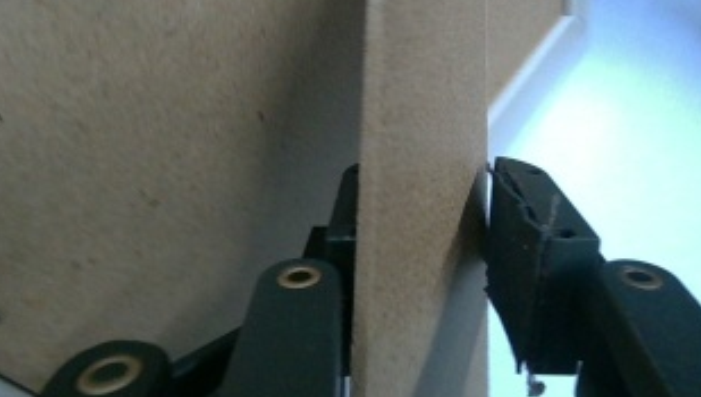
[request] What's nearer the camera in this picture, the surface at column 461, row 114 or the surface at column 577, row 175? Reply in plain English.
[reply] The surface at column 461, row 114, it seems.
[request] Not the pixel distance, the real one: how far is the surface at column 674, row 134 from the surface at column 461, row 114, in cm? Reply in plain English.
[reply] Just about 18.2 cm.
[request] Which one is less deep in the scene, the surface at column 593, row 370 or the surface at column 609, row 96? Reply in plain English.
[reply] That's the surface at column 593, row 370.
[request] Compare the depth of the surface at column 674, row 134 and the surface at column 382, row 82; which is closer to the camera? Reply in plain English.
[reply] The surface at column 382, row 82 is in front.
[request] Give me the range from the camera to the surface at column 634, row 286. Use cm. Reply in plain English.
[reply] Somewhere near 6.5 cm.
